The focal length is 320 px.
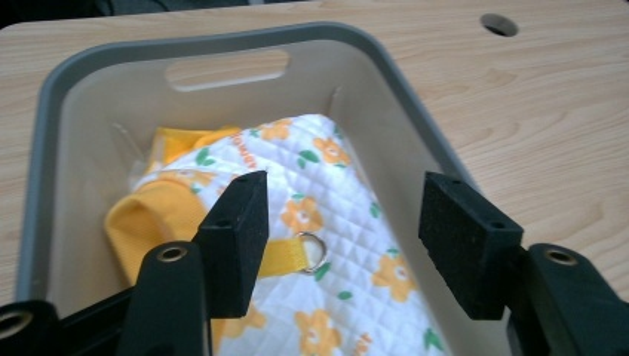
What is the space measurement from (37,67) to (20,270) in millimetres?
261

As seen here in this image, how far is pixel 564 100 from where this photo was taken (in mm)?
344

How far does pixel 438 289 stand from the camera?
197 millimetres

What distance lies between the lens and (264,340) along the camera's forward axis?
0.169 meters

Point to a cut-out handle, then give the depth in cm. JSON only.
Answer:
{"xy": [227, 68], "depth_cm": 23.4}

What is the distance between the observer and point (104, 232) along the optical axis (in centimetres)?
17.8

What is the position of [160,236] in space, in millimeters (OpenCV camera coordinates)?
(-82, 31, 171)

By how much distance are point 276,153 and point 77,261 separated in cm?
12.1

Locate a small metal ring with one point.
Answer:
(316, 249)

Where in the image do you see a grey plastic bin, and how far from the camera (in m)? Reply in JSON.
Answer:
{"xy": [405, 104], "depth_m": 0.195}

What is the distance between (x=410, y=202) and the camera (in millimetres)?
212

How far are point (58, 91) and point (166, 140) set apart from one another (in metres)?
0.072

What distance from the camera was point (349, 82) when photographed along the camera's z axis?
9.63 inches

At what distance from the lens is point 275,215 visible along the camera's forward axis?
0.201 metres

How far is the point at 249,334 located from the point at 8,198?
0.199 meters

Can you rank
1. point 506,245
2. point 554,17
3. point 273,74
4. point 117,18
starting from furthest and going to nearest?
1. point 554,17
2. point 117,18
3. point 273,74
4. point 506,245

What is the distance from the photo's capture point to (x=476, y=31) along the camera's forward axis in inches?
15.52

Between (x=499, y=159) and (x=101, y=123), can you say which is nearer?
(x=101, y=123)

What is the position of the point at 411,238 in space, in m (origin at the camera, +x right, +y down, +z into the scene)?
(0.064, 0.040, 0.214)

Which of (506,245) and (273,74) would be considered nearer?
(506,245)
